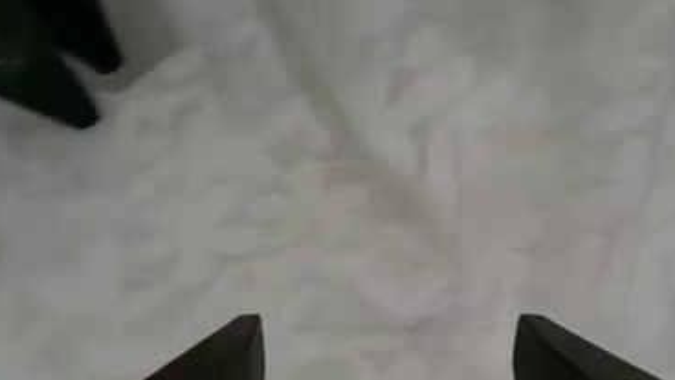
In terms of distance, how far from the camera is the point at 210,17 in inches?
9.29

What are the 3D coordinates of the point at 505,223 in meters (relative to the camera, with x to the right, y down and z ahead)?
(0.057, 0.011, 0.202)

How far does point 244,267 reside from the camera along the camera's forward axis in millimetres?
204

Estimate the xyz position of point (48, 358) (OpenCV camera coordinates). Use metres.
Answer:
(-0.099, 0.058, 0.198)

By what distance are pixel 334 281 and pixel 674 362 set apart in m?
0.11

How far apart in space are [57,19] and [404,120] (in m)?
0.13

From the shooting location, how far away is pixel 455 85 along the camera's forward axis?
8.60 inches

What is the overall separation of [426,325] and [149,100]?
0.13m

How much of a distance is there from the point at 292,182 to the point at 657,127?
0.422ft

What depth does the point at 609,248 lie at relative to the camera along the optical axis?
0.20 meters

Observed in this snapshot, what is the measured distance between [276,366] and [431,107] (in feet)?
0.35

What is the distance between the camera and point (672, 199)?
7.94 inches

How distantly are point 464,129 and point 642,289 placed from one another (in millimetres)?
80

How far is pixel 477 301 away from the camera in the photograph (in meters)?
0.19

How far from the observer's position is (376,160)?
0.699ft

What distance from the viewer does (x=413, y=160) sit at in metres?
0.21

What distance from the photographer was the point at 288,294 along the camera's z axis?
0.655 ft

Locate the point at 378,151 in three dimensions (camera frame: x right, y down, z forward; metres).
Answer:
(0.015, -0.013, 0.214)
